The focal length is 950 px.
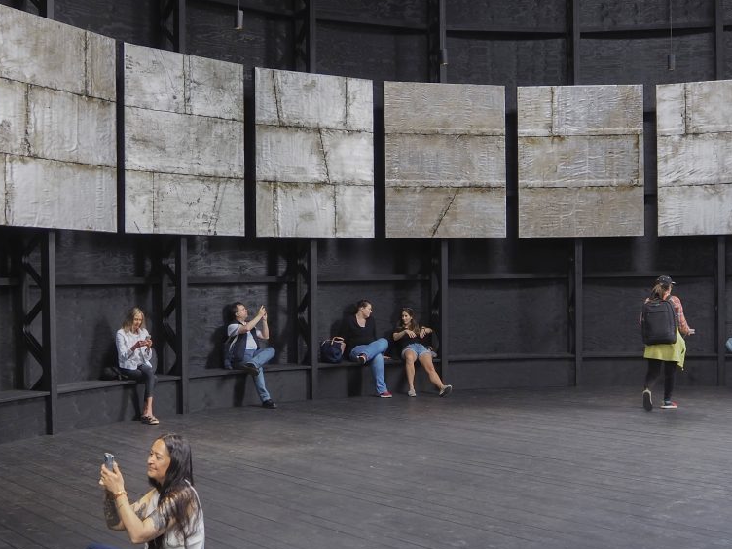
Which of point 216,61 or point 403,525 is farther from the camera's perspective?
point 216,61

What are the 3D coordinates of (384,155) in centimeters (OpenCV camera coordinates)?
(27, -172, 1369)

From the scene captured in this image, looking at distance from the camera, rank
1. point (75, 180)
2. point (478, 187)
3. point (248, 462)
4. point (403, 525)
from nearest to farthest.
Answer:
point (403, 525), point (248, 462), point (75, 180), point (478, 187)

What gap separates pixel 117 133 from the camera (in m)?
11.0

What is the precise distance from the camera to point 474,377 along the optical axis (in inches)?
570

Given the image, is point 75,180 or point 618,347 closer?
point 75,180

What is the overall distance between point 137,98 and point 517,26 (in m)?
6.48

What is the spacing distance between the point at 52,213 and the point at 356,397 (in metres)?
5.29

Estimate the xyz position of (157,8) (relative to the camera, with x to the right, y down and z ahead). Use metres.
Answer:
(-2.72, -3.47, 12.16)

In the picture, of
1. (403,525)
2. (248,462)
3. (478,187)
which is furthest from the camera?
(478,187)

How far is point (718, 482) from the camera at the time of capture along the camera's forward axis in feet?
25.7

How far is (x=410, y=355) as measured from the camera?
13551 mm

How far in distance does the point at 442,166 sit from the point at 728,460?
6.38 metres

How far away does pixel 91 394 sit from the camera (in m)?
10.8

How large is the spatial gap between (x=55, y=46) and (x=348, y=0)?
214 inches

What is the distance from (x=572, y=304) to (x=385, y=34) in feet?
16.3

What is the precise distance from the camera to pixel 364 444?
960 cm

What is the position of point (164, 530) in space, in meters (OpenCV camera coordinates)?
(-1.00, 1.26, 4.73)

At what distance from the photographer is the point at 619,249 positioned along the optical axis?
1484cm

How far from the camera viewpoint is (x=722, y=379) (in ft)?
47.7

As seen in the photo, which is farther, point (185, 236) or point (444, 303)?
point (444, 303)

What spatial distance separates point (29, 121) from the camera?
31.2 feet

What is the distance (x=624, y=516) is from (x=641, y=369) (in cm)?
831
